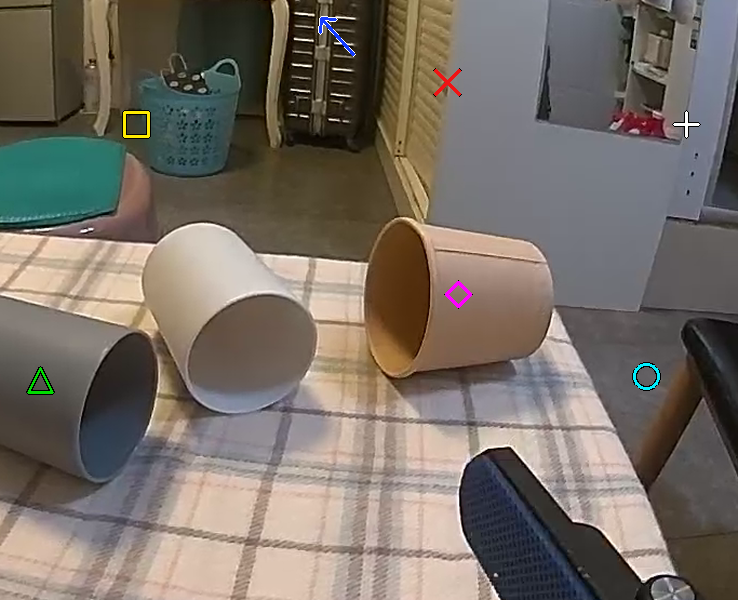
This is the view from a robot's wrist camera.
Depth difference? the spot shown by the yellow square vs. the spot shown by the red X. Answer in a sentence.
My estimate is 1.16 meters.

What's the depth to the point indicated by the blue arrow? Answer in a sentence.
That's 2.27 meters.

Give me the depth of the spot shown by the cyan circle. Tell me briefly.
Roughly 1.41 meters from the viewpoint.

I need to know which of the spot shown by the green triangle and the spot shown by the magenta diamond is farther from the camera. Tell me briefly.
The spot shown by the magenta diamond, by depth.

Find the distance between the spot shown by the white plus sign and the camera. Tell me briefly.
Around 1.44 meters.

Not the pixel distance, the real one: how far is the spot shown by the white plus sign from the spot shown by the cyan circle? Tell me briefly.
0.58 meters

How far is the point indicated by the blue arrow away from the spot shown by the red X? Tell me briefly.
About 1.13 meters.

